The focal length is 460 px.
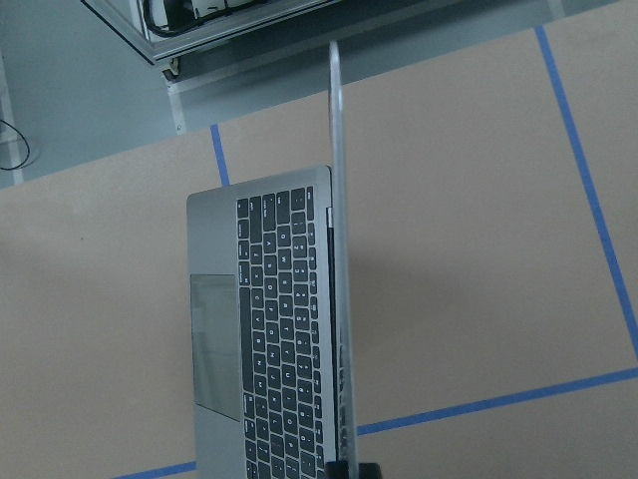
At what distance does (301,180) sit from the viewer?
0.30 m

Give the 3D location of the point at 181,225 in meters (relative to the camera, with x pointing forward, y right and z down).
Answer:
(0.575, -0.170, -0.020)

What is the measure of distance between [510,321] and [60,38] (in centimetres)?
170.9

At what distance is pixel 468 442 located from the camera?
502 mm

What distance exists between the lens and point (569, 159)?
50.5 centimetres

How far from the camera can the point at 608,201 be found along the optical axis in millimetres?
496

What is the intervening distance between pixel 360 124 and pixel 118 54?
130.0 centimetres

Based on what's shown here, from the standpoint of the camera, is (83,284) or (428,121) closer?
(428,121)

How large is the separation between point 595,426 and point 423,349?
19.1 cm

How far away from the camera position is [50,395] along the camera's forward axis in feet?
1.89

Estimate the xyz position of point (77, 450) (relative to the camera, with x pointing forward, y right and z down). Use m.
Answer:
(0.572, -0.300, 0.259)

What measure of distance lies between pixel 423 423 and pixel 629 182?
0.34m

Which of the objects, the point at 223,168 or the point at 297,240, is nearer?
the point at 297,240

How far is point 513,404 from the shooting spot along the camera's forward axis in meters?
0.50

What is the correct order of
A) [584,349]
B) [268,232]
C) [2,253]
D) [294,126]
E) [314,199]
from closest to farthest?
[314,199] < [268,232] < [584,349] < [294,126] < [2,253]

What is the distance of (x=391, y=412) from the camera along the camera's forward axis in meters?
0.52

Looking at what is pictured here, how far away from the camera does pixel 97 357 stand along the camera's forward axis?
576 mm

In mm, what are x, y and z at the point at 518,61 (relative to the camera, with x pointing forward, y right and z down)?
(521, 225, -203)

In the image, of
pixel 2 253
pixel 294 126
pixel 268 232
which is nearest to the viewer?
pixel 268 232

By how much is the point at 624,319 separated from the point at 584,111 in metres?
0.23

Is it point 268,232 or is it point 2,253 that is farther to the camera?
point 2,253

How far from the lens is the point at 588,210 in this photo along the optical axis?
1.636 ft

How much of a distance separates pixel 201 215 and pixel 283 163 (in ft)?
0.64
